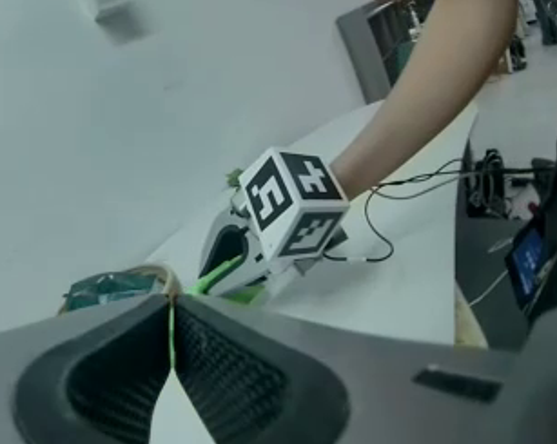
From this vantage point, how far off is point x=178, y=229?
0.654 m
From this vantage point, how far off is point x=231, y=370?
0.084 m
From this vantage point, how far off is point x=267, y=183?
0.250 m
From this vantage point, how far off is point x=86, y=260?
0.489 m
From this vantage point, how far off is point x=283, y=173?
0.237 m
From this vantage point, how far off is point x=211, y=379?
0.093 m
